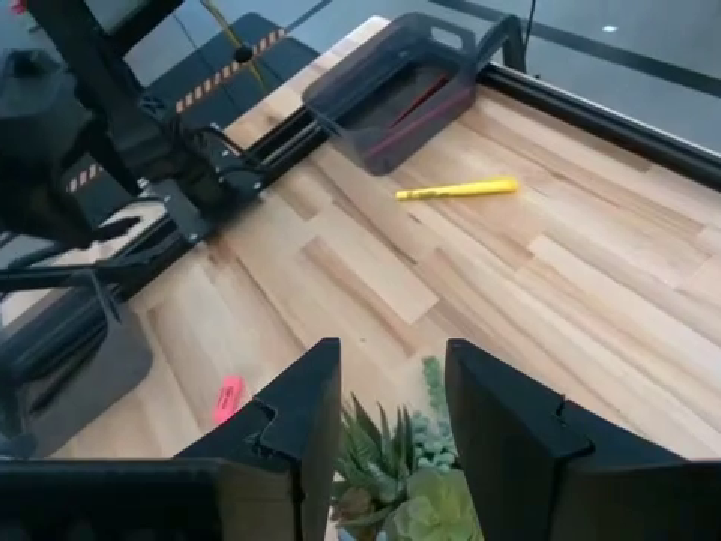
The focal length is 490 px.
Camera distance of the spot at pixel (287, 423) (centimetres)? 6.7
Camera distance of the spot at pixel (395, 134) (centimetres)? 59.4
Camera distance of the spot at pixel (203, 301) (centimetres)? 59.8
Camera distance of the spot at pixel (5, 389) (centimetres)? 58.4
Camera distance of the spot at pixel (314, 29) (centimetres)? 263.9
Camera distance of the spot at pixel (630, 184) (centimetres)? 49.2
